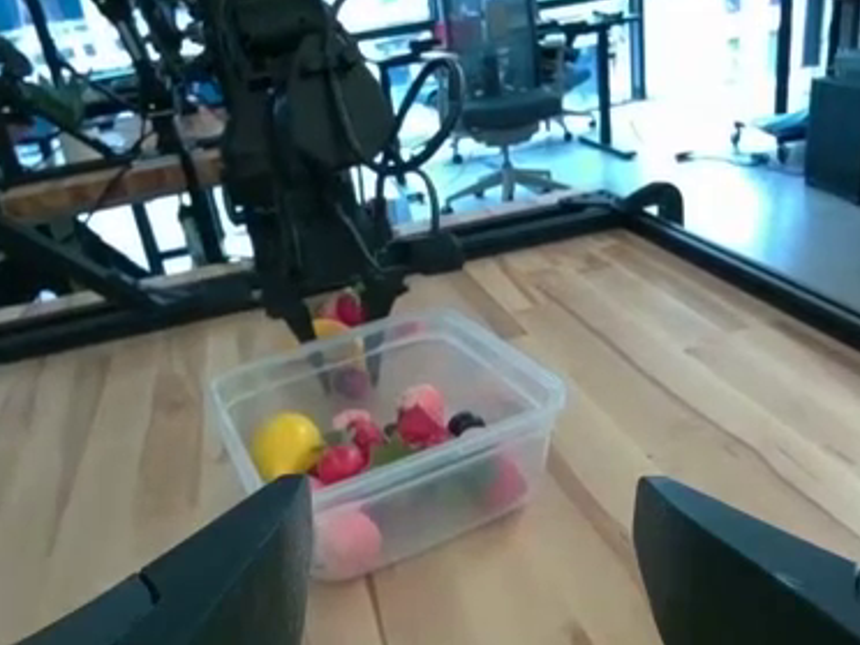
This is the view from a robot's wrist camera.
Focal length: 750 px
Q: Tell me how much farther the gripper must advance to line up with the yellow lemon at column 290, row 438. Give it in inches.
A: That'd be 12 in.
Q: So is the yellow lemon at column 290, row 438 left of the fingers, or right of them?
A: Left!
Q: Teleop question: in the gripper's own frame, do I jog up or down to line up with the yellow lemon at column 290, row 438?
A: Move the gripper down.
